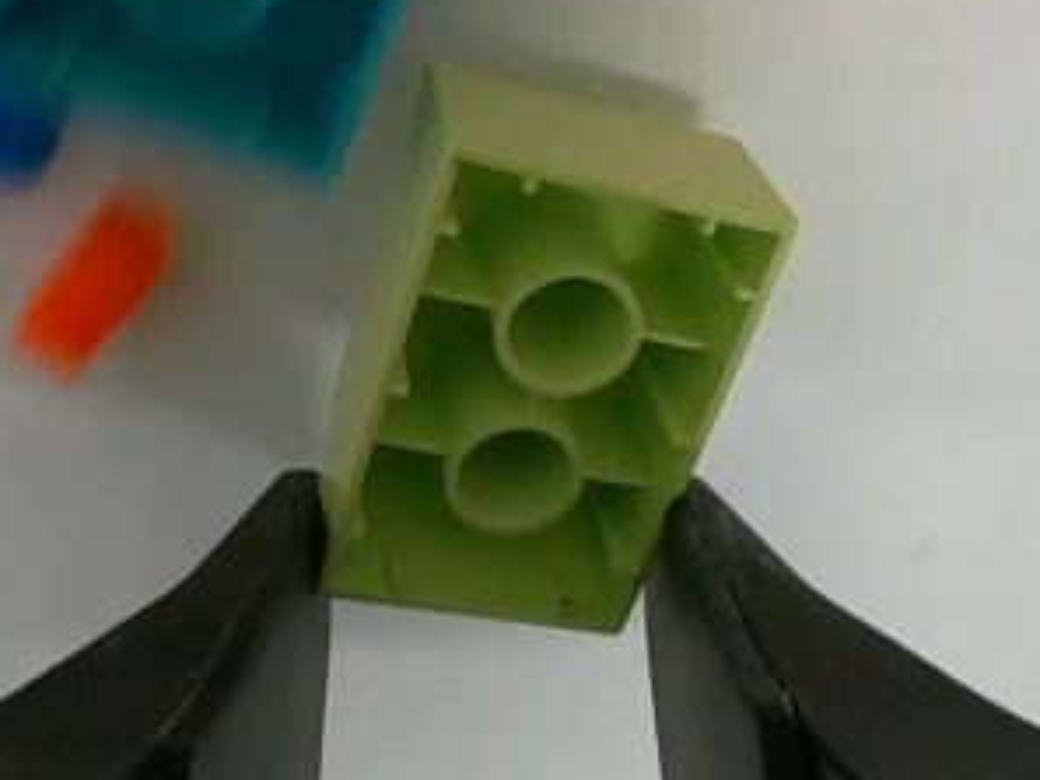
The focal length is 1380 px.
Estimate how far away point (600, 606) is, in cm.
13.6
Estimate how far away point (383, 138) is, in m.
0.14
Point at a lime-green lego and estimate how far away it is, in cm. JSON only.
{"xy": [579, 267], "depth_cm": 11.5}
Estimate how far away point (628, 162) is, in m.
0.12
